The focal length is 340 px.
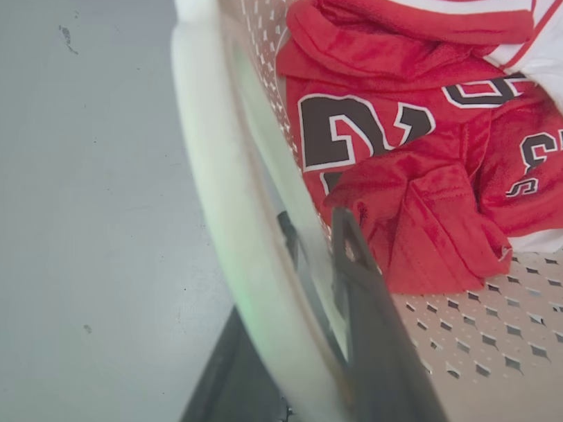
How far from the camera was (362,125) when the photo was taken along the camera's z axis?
0.20 m

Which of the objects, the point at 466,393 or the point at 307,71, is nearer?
the point at 466,393

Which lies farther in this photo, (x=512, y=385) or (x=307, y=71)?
(x=307, y=71)

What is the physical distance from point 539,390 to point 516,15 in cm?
18.6

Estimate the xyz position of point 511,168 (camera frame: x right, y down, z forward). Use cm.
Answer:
(13.9, -2.6, 19.0)

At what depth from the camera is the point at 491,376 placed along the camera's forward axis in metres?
0.14

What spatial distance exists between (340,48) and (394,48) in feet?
0.10

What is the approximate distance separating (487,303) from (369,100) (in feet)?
0.45

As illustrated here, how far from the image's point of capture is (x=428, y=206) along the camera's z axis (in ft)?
0.69

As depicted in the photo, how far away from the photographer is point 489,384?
0.14 meters

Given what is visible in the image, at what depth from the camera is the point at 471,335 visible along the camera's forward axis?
0.17 m

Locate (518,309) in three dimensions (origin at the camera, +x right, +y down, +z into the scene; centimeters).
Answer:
(12.7, 5.3, 17.0)

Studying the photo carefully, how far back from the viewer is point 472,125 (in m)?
0.20

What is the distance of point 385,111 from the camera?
20.2 centimetres

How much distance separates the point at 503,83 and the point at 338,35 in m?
0.10

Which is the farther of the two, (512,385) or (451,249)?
(451,249)

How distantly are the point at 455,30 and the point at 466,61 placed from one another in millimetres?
21

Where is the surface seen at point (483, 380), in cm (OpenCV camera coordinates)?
(8.9, 7.5, 14.2)

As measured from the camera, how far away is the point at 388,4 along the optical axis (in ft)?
0.57

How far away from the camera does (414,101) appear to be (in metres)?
0.20

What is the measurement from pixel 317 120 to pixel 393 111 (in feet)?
0.15
